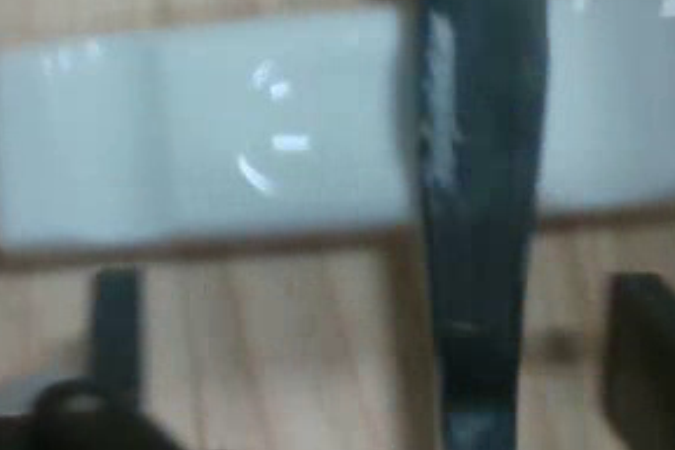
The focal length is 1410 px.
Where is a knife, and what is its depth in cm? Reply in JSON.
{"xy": [479, 33], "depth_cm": 21.9}
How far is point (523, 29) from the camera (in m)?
0.220
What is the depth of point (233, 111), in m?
0.220
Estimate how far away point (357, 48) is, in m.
0.222
